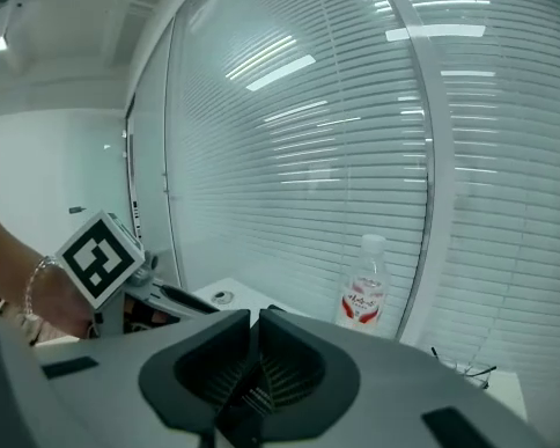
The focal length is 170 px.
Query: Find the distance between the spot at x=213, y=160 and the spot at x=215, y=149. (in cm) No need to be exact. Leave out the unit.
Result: 4
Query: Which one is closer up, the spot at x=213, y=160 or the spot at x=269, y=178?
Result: spot at x=269, y=178
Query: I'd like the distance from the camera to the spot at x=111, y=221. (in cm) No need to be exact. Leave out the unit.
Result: 11
